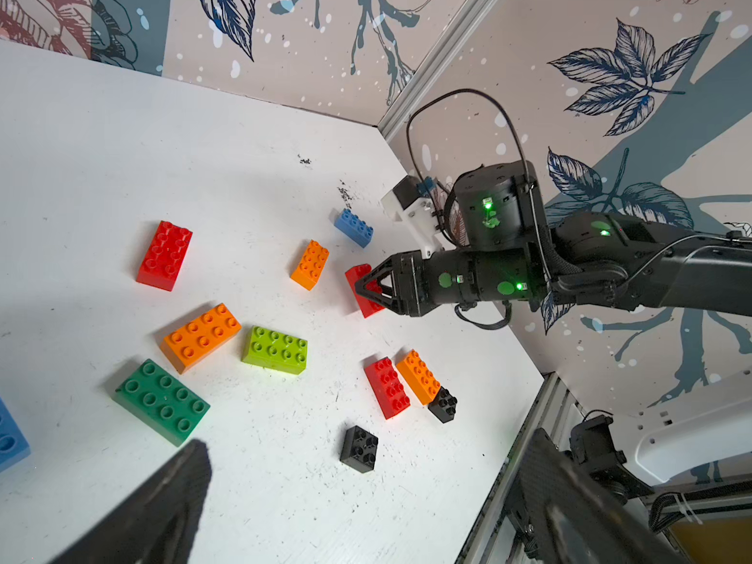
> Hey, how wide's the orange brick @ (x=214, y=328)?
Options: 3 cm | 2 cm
3 cm
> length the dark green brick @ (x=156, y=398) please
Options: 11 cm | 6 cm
6 cm
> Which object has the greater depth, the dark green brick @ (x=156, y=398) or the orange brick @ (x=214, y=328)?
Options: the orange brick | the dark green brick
the orange brick
